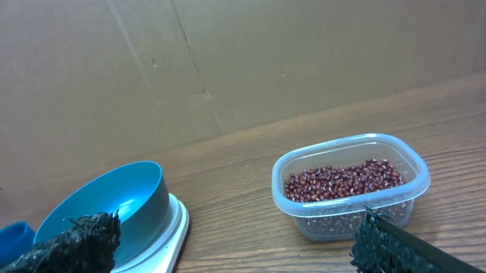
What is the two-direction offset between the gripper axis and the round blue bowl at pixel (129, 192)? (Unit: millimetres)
Left by 186 mm, down by 182 mm
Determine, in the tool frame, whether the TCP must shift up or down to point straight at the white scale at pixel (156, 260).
Down
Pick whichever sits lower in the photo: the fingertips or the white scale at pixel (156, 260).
The white scale at pixel (156, 260)
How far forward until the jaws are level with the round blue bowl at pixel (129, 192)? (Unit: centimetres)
25.6 cm
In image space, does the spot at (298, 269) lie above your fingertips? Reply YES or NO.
NO
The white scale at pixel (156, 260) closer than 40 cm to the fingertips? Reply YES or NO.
YES
